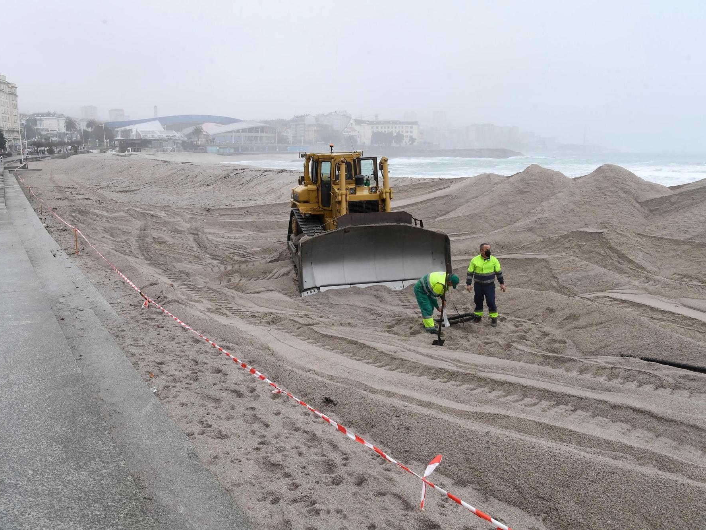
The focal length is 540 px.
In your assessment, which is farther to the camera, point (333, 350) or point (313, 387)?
point (333, 350)

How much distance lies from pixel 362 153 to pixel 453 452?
296 inches

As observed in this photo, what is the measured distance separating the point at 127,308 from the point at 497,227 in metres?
8.63

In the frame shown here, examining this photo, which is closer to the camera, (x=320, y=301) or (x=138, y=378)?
(x=138, y=378)

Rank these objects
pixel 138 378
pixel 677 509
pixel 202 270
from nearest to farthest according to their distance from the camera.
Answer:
1. pixel 677 509
2. pixel 138 378
3. pixel 202 270

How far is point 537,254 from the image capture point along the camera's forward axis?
427 inches

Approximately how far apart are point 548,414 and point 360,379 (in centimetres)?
191

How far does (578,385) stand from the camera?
18.8ft

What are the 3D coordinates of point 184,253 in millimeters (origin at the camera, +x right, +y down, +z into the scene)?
(-4109, -281, 13272)

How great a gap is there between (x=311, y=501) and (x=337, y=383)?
2.12 m

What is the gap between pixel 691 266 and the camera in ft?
31.8

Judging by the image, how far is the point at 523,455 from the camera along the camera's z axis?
429cm

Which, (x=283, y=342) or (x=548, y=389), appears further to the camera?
(x=283, y=342)

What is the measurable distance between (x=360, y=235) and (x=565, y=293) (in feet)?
11.8

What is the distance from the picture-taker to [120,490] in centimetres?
342

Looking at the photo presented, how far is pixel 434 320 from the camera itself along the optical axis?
8.00 m

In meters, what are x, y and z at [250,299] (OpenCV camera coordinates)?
(-1.75, 0.60, 9.26)

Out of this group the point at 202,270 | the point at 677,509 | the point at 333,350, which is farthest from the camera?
the point at 202,270

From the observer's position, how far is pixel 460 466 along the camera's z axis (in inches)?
169

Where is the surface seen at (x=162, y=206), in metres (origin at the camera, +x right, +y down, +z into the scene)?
(-7.56, -2.30, 21.52)

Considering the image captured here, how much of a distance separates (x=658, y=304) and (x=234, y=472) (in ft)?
23.0

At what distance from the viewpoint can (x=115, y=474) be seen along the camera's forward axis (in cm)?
356

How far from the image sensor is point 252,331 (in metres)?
7.46
